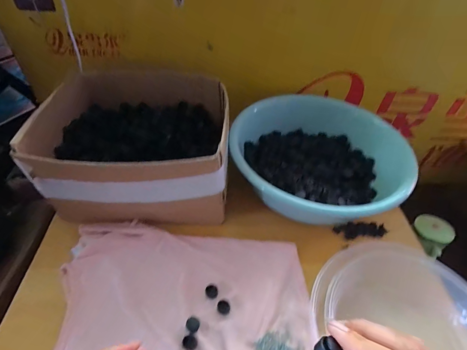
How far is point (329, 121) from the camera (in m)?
0.436
